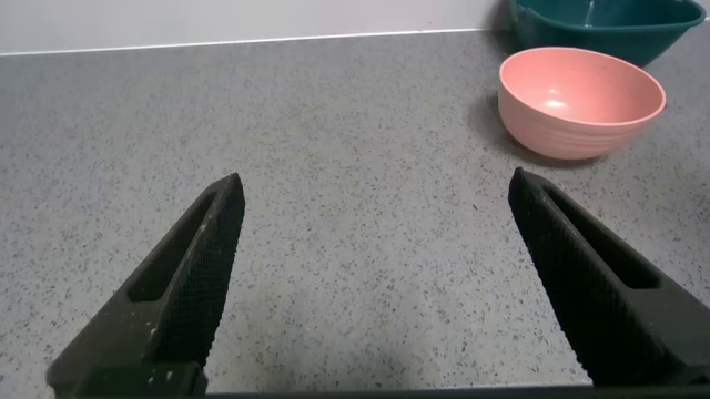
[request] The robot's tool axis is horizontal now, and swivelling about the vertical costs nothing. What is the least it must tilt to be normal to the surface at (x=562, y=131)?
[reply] 12°
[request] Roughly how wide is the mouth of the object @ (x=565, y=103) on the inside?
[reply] 13.6 centimetres
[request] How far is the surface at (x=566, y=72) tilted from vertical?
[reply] 21°
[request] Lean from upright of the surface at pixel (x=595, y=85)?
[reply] 20°
